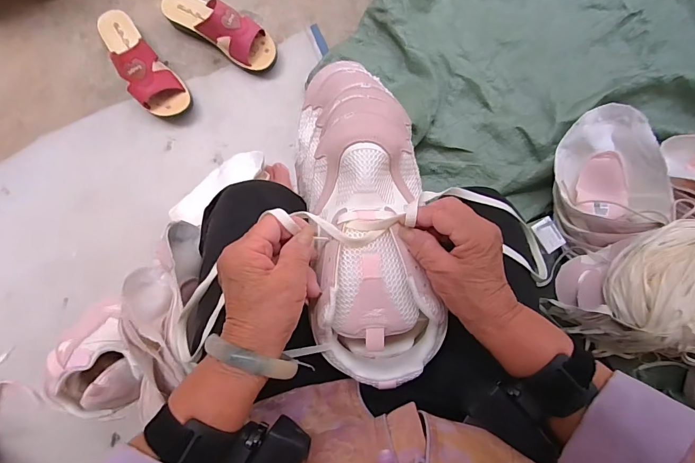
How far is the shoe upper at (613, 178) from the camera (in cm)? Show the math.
Opposite edges: (610, 103), (610, 244)
Actual size ≈ 25.4 cm
Size in the image = 244 - 103 = 141 px
Focal length ≈ 380 px
Distance from the camera = focal length * actual size / size in the image = 380 * 25.4 / 141 = 68.5 cm
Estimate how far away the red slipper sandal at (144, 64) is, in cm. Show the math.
Opposite edges: (99, 15), (181, 114)
Actual size ≈ 24.0 cm
Size in the image = sqrt((181 - 99)^2 + (114 - 15)^2) = 129 px
Distance from the camera = focal length * actual size / size in the image = 380 * 24.0 / 129 = 70.7 cm
